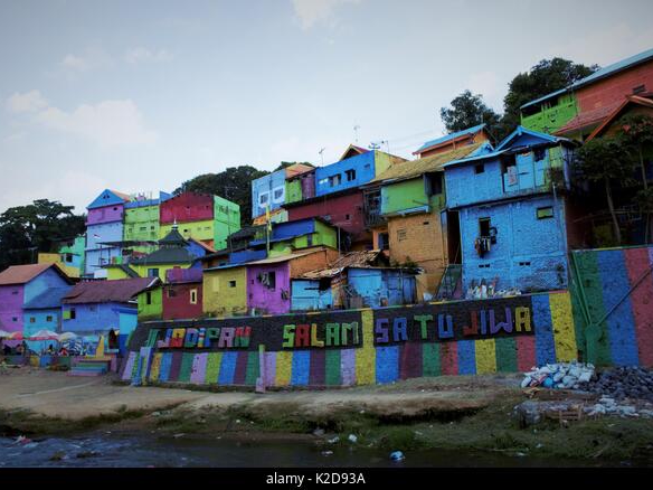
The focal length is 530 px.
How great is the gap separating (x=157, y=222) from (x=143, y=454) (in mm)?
56486

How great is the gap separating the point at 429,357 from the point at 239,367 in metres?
10.9

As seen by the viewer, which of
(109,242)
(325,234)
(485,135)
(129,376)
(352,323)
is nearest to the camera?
(352,323)

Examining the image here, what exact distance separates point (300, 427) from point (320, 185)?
3415 centimetres

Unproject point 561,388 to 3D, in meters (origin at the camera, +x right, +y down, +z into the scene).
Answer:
(8.45, 5.16, 19.26)

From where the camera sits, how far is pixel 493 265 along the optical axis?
29.2 meters

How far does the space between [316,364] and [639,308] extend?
570 inches

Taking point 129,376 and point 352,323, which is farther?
point 129,376

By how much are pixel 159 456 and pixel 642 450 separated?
14832mm

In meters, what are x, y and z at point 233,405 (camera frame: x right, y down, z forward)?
(-4.19, 7.19, 23.75)

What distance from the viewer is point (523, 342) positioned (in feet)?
73.6

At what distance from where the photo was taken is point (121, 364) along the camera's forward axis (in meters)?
37.1

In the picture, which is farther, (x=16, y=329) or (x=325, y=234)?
(x=16, y=329)

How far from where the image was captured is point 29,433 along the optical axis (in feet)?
76.9

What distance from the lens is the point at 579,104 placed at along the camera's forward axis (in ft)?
140

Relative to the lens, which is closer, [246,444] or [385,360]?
[246,444]

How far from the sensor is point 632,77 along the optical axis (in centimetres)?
3940

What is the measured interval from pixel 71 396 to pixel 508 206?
26.4m

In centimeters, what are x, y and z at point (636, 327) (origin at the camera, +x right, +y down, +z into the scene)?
(1227, 325, 2127)

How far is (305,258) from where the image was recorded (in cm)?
3673

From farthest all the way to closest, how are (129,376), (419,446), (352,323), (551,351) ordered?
(129,376), (352,323), (551,351), (419,446)

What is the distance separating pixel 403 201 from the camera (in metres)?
36.4

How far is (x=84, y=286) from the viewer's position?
177 feet
